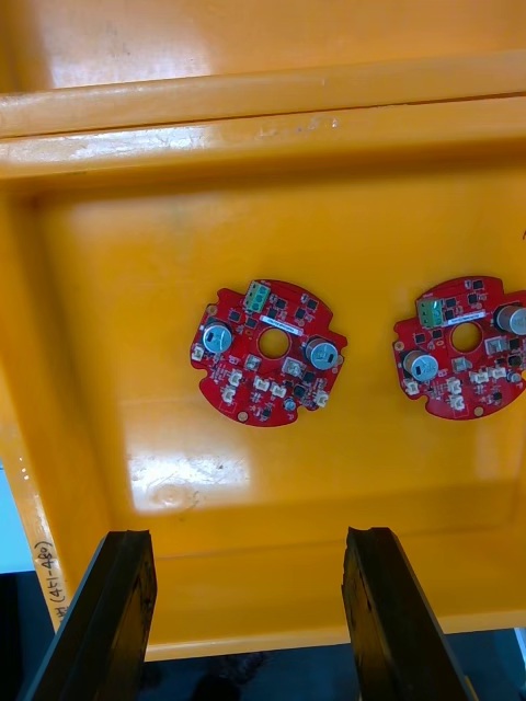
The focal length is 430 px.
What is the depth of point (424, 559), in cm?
31.1
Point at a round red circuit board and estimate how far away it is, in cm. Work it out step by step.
Pixel: (227, 340)
Edges: (198, 326), (335, 380)
Apparent size = √((335 - 198)² + (380 - 326)²) = 147 px
Real size ≈ 9.1 cm
Distance from the camera = focal length × real size / apparent size = 430 × 9.1 / 147 = 26.6 cm
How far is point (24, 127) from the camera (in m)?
0.169
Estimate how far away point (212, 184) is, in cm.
23.9
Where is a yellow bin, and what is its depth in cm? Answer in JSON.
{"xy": [125, 230], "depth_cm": 24.6}
